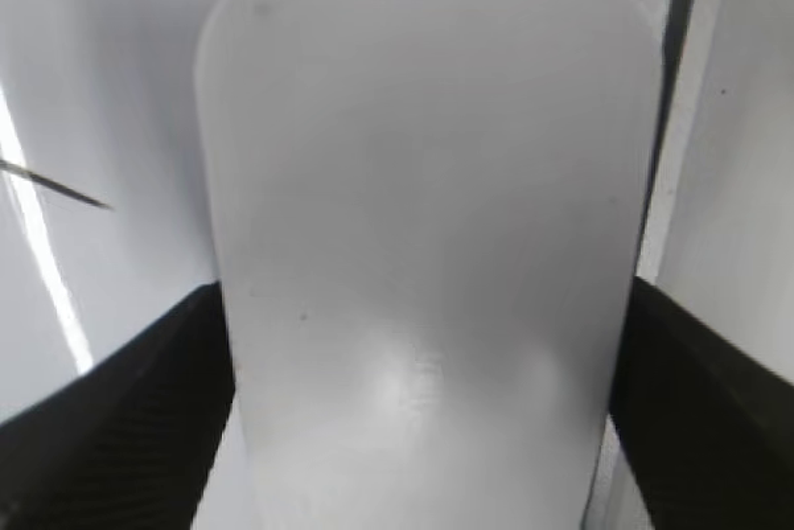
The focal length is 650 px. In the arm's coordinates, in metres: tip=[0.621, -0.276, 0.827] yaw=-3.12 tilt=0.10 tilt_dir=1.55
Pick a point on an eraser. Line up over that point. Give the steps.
Eraser: pixel (423, 200)
Where the gripper would land: (419, 324)
Offset right in the image ≈ 0.001 m
Offset up in the image ≈ 0.033 m
Image right, in the arm's axes = (cos(yaw), sin(yaw)) = (cos(-3.12), sin(-3.12)) = (-1.000, -0.022)
Image up, in the arm's axes = (-sin(yaw), cos(yaw)) = (0.022, -1.000)
Move = offset right · image right + offset up · image up = 0.001 · (-1.000, -0.022) + 0.033 · (0.022, -1.000) = (0.000, -0.033) m
Target = tip + move = (0.621, -0.276) + (0.000, -0.033) = (0.621, -0.309) m
Distance to move = √(0.000² + (-0.033)²) = 0.033 m
Lined up already (within 0.02 m)? 0.033 ≥ 0.02, so no
